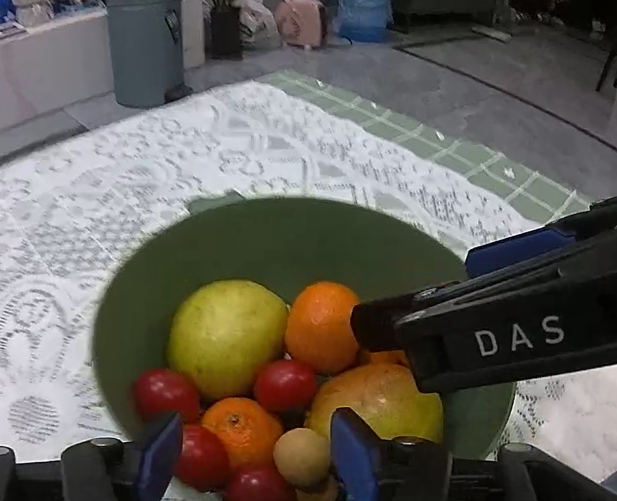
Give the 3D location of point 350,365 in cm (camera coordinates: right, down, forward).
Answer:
(2.2, 5.8, 24.9)

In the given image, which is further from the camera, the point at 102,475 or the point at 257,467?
the point at 257,467

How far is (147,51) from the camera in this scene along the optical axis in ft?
4.79

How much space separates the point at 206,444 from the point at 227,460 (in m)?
0.01

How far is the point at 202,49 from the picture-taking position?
73.20 inches

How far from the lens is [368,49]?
227.1 cm

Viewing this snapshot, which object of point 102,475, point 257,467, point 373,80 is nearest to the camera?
point 102,475

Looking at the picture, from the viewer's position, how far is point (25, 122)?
1467 mm

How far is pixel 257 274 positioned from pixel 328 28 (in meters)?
2.26

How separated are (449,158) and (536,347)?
0.46 metres

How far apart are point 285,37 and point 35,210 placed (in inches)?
79.37

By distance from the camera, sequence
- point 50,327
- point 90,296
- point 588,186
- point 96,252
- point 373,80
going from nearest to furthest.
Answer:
point 50,327 < point 90,296 < point 96,252 < point 588,186 < point 373,80

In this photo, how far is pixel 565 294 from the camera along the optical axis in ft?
0.30

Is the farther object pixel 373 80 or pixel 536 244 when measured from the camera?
pixel 373 80

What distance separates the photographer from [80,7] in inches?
59.77

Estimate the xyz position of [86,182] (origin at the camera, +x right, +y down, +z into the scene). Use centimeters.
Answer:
(-21.0, -6.9, 44.3)

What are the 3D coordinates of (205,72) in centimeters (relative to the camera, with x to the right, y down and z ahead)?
(-38.8, -70.9, 185.5)

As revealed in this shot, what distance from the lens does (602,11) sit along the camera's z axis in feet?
12.94

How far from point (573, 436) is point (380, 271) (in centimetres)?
16.5

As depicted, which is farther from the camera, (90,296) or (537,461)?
(90,296)

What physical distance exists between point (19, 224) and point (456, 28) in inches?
125.67

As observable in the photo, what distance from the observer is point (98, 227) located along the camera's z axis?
39.1 centimetres

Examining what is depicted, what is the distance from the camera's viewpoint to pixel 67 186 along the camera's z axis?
438 mm
